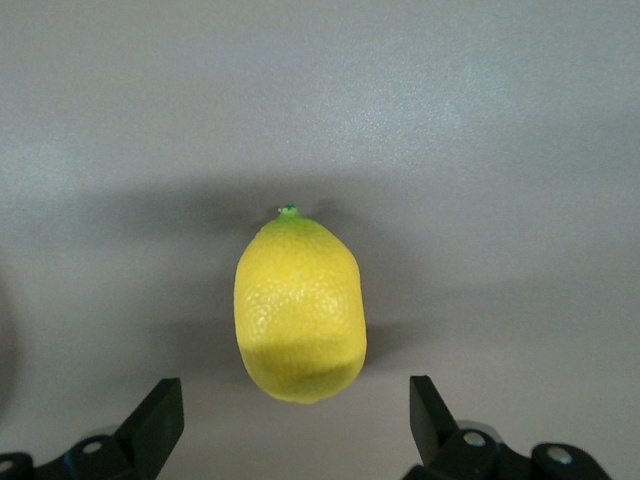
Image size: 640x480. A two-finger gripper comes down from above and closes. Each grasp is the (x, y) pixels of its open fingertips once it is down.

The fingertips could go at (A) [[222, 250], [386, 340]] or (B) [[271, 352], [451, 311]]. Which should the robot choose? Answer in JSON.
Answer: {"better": "A", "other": "finger_hits_object"}

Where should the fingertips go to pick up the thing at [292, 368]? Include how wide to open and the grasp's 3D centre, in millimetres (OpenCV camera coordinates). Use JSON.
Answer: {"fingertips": [[218, 303], [385, 293]], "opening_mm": 79, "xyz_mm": [-10, 27, 182]}

